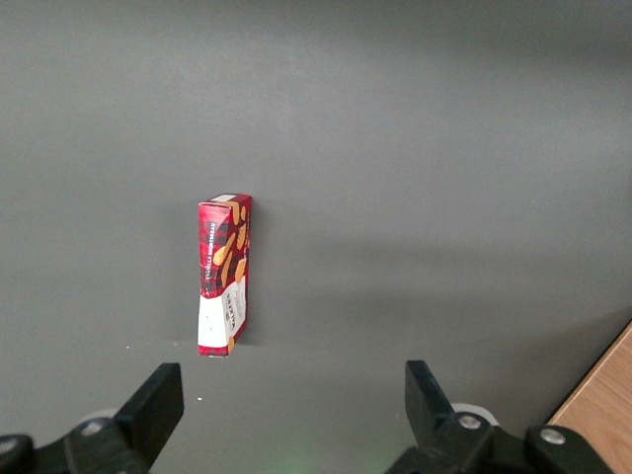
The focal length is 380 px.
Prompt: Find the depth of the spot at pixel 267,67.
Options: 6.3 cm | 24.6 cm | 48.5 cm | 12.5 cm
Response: 48.5 cm

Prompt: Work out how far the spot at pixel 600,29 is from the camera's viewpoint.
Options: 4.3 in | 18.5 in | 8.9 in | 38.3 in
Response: 18.5 in

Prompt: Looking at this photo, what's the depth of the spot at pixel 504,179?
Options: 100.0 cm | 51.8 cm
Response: 51.8 cm

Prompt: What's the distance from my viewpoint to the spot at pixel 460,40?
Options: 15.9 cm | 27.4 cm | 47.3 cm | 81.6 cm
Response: 47.3 cm

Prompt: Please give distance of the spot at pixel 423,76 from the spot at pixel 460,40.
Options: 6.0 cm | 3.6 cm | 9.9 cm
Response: 6.0 cm

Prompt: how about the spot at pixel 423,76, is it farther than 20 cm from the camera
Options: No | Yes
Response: Yes

